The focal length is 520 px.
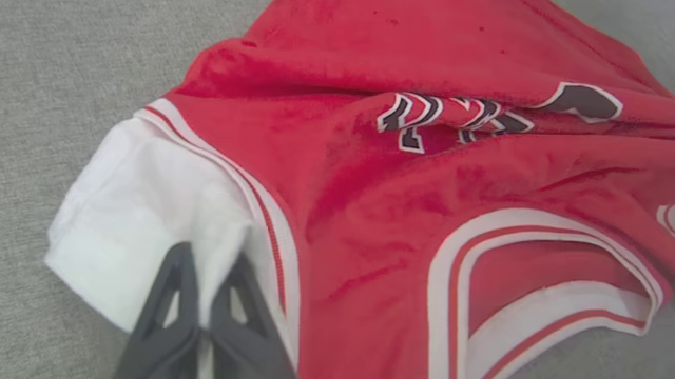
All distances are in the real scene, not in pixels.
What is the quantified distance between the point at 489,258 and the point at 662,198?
108 millimetres

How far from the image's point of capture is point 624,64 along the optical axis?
0.375m

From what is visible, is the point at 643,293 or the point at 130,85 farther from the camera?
the point at 643,293

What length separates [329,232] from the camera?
0.697ft

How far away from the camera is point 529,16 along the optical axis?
0.365 m

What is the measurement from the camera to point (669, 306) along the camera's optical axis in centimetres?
29.1

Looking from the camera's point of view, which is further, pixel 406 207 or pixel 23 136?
pixel 406 207

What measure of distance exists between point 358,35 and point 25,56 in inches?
6.48

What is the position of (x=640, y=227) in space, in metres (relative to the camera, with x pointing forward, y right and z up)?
(0.278, 0.144, -0.019)

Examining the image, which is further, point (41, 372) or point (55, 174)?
point (55, 174)

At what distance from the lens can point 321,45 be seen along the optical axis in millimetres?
264

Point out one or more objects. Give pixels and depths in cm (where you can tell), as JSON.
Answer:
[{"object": "white sleeve", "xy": [134, 218]}, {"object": "chest lettering", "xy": [456, 114], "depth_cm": 24.7}]

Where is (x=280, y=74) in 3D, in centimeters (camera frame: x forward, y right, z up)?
(22.1, -2.5, 4.9)

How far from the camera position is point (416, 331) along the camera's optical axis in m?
0.200

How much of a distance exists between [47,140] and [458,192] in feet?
0.579

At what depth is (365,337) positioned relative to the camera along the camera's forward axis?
19.4cm

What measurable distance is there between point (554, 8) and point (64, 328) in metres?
0.360

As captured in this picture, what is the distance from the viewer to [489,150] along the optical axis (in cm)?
25.3
